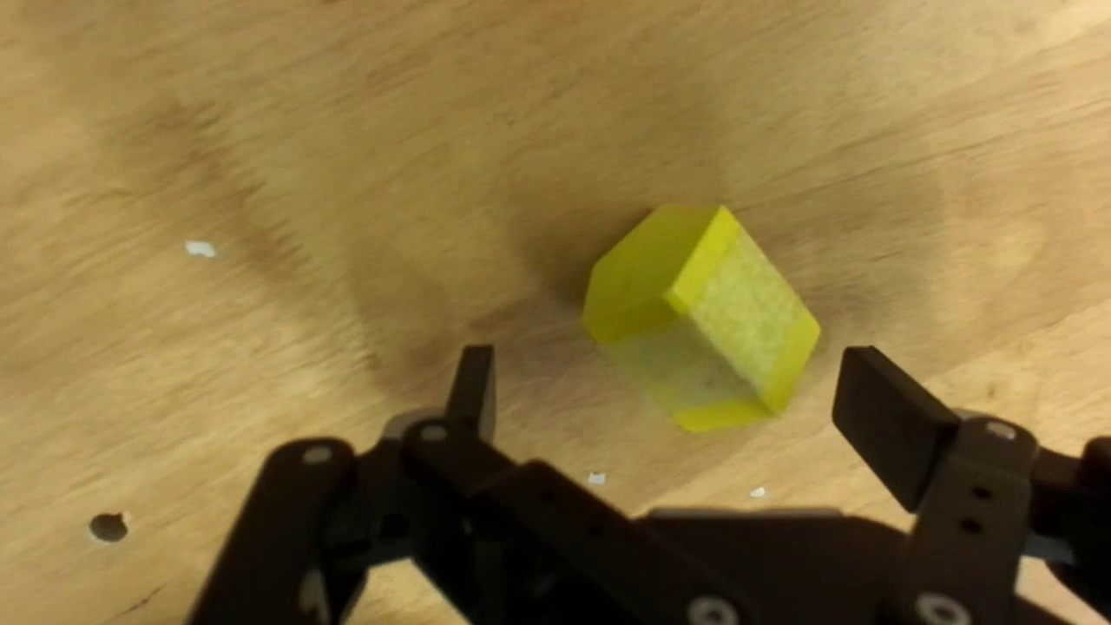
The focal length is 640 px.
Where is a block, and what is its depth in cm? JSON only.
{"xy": [696, 315], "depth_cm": 12.9}
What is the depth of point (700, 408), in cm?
15.0
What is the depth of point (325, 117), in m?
0.145
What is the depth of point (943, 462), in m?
0.098
